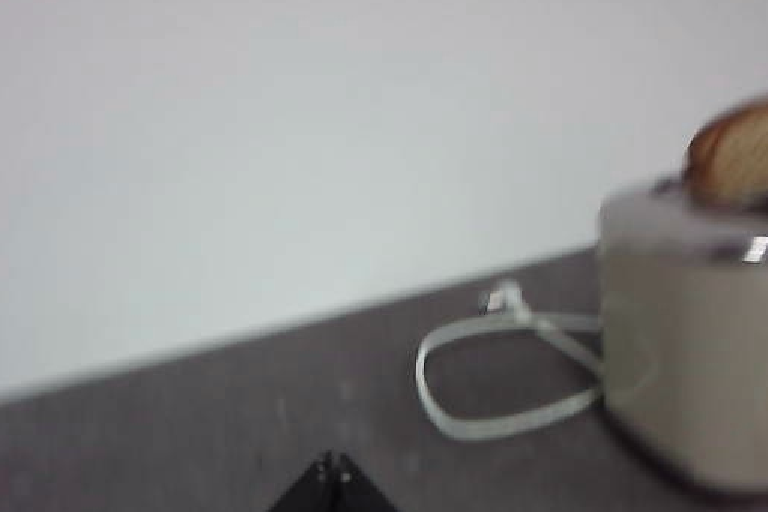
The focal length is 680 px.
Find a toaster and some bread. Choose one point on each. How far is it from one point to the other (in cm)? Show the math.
Toaster: pixel (701, 283), depth ≈ 36.8 cm
Bread: pixel (747, 152), depth ≈ 42.4 cm
Gap across the image ≈ 10.4 cm
Depth gap = 42.4 - 36.8 = 5.6 cm
Distance = sqrt(gap across the image^2 + depth gap^2) = sqrt(10.4^2 + 5.6^2) = 11.8 cm
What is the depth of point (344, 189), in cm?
79.5
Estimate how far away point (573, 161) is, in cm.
83.8
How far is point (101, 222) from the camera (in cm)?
75.8
